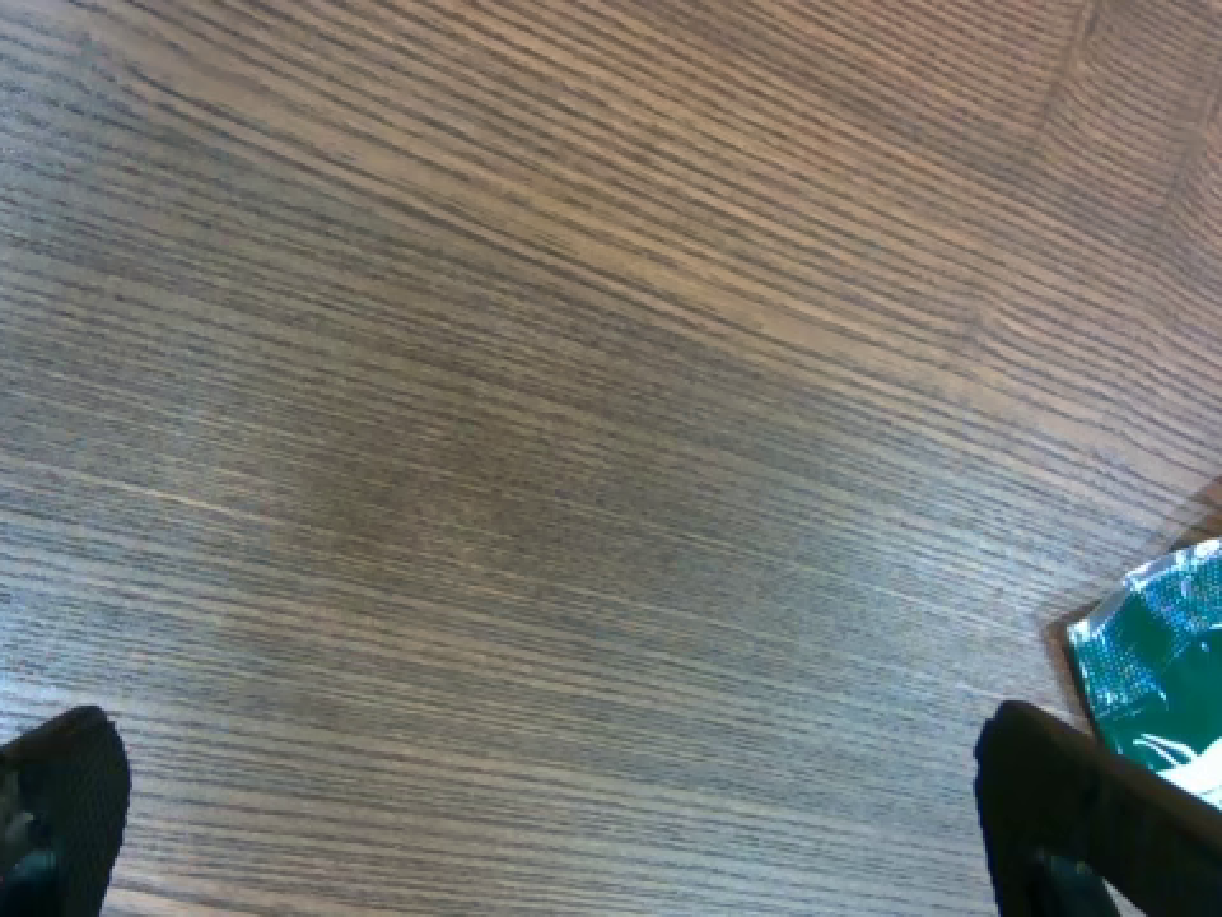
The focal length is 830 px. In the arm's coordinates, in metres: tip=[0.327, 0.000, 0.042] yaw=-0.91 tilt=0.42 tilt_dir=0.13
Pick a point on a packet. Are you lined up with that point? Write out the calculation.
Packet: pixel (1220, 650)
Going straight down, the gripper lands at: (484, 619)
Gap right in the picture ≈ 0.167 m
Gap up in the picture ≈ -0.015 m
Picture right, in the arm's axes = (cos(yaw), sin(yaw)) = (cos(-0.91), sin(-0.91)) = (0.614, -0.790)
Picture up, in the arm's axes = (-sin(yaw), cos(yaw)) = (0.790, 0.614)
Move = gap right × picture right + gap up × picture up = 0.167 × (0.614, -0.790) + (-0.015) × (0.790, 0.614) = (0.091, -0.141) m
Target = tip + move = (0.327, 0.000) + (0.091, -0.141) = (0.418, -0.141) m
Length of the move = √(0.091² + (-0.141)²) = 0.168 m
Lined up (within 0.02 m)? 0.168 ≥ 0.02, so no
